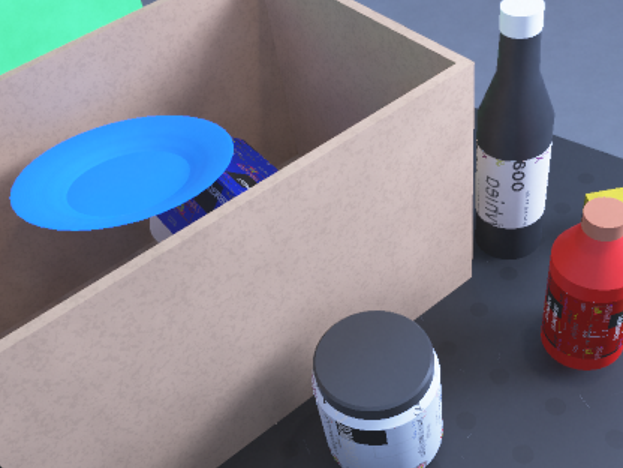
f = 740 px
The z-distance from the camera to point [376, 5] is 277.8 centimeters.
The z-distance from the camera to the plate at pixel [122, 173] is 58.0 centimeters.
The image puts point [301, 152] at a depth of 79.9 centimeters.
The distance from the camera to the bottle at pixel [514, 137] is 56.7 centimeters.
